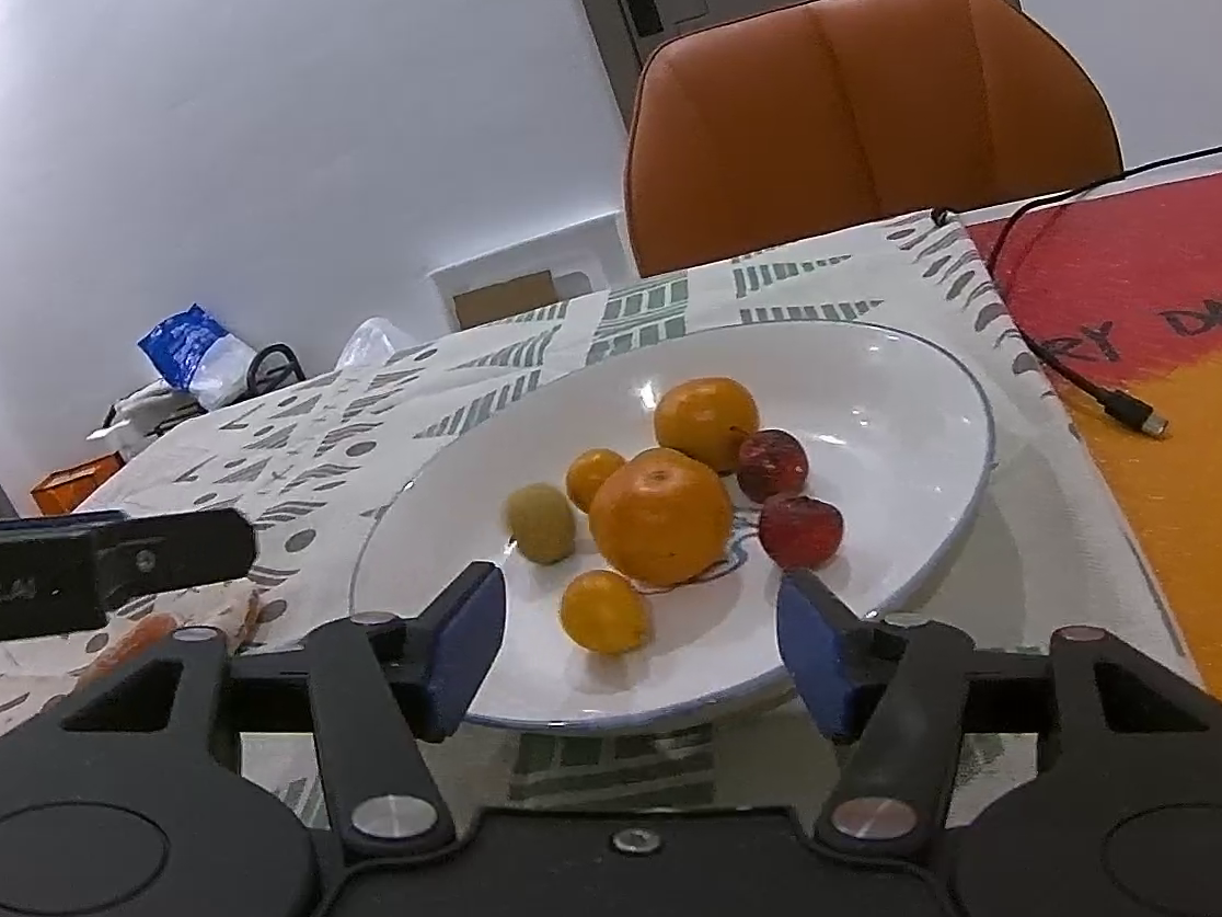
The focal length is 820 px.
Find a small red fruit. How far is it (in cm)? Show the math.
Location: (798, 530)
Edges: (758, 531), (842, 531)
Apparent size = 842 - 758 = 84 px
Real size ≈ 2.5 cm
Depth = focal length · real size / apparent size = 820 · 2.5 / 84 = 24.4 cm
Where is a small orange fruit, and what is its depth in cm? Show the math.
Location: (658, 515)
Edges: (605, 557), (718, 481)
Apparent size = √((718 - 605)² + (557 - 481)²) = 136 px
Real size ≈ 4.2 cm
Depth = focal length · real size / apparent size = 820 · 4.2 / 136 = 25.3 cm
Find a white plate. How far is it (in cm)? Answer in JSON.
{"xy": [889, 416], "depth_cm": 26.7}
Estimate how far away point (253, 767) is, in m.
0.230
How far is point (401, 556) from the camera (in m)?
0.270
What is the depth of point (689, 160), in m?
0.727
